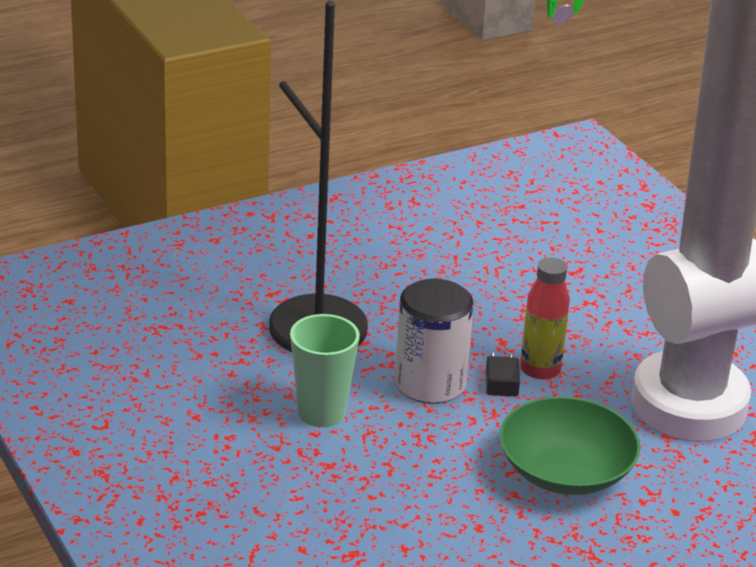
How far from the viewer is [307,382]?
1876 mm

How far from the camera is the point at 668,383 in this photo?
1.93m

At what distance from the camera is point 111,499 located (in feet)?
5.92

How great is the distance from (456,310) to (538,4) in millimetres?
2484

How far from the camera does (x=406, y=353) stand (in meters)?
1.93

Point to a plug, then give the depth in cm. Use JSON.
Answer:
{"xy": [502, 376], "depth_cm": 195.8}

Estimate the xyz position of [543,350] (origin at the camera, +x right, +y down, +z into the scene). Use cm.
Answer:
(17.1, 6.9, 197.2)

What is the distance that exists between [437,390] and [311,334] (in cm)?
14.2

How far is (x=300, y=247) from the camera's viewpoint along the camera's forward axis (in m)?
2.18

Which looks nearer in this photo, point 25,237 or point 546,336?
point 546,336

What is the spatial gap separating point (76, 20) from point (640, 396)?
5.786 ft

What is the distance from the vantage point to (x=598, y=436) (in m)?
1.90

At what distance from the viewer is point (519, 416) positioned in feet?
6.20

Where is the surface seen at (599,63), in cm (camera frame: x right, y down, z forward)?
(47.1, -46.8, 405.5)

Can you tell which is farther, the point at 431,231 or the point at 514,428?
the point at 431,231

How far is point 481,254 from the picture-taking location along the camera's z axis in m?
2.19

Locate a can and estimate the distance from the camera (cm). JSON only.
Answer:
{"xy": [433, 340], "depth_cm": 190.1}

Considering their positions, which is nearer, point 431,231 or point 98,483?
point 98,483

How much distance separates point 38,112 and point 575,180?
1713 mm
